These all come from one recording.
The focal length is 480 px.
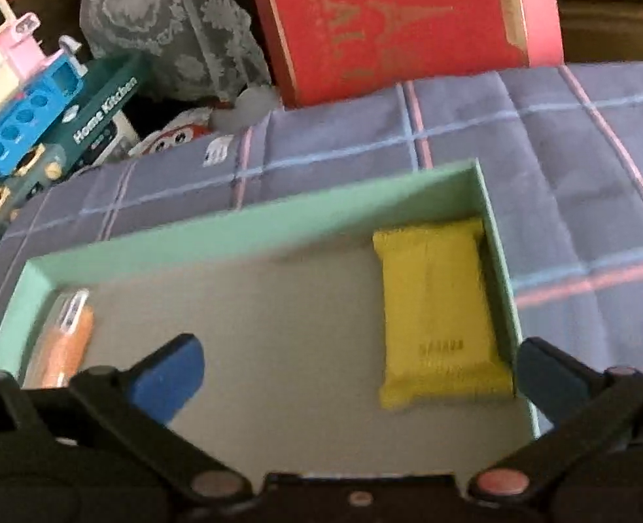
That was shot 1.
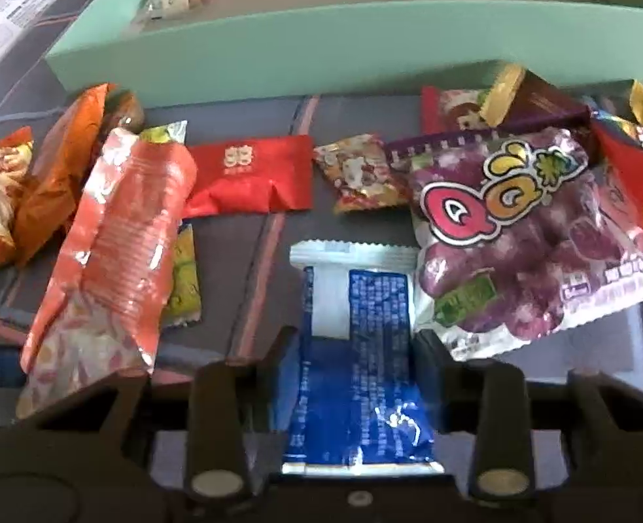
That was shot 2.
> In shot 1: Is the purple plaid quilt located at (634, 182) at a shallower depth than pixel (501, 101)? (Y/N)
Y
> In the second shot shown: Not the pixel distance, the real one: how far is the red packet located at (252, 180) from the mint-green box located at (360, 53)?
8.8 centimetres
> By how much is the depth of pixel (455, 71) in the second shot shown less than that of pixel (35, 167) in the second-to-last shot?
51.0 centimetres
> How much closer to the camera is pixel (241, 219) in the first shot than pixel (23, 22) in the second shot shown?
21.7 centimetres
